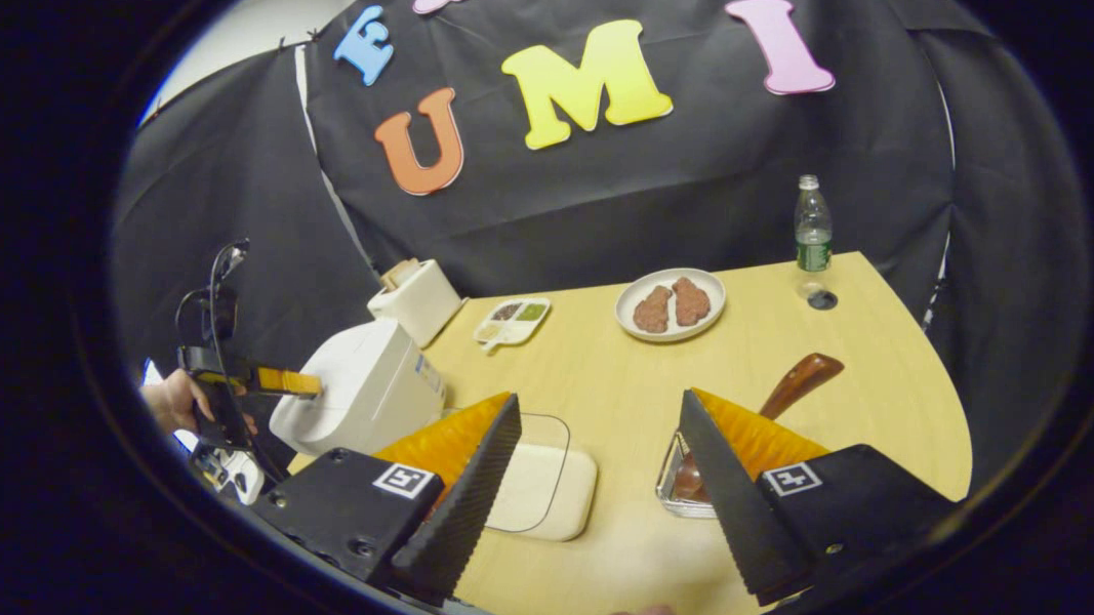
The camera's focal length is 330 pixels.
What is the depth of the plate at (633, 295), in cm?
59.6
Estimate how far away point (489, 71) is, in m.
0.646
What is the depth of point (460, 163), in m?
0.758
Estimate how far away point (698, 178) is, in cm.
66.4
